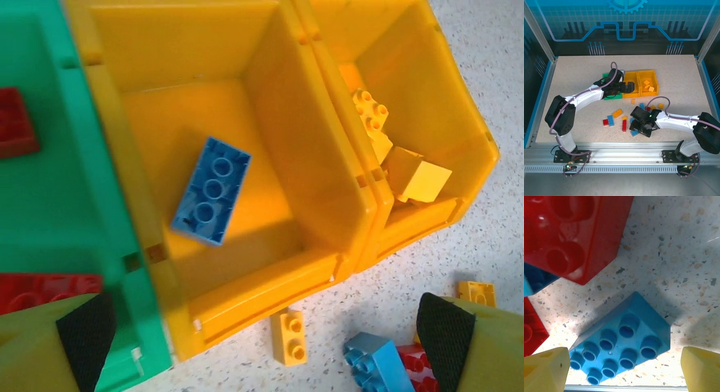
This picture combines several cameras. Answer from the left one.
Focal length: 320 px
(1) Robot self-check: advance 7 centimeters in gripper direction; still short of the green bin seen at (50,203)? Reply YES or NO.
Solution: YES.
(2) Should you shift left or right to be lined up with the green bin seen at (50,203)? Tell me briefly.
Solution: The green bin seen at (50,203)? left.
